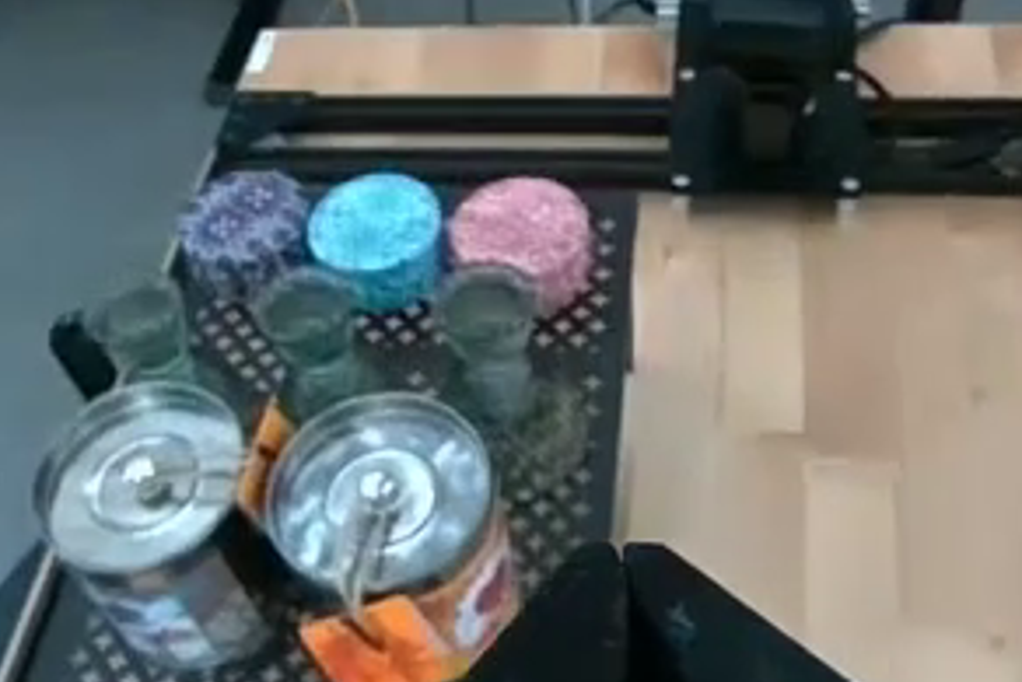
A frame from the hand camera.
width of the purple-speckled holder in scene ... 58 mm.
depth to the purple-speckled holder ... 527 mm.
